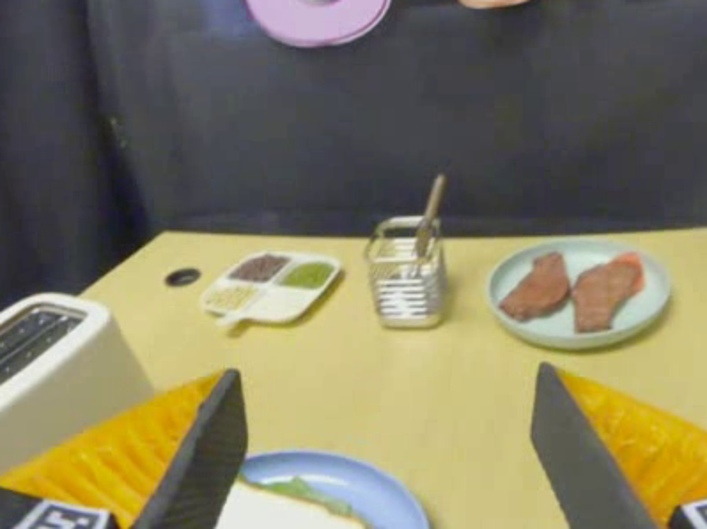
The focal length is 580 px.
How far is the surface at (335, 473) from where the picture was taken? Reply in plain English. It's about 17.5 inches away.
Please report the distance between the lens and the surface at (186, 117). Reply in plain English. About 39.2 inches.
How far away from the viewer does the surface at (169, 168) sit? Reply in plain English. Estimated at 41.4 inches.
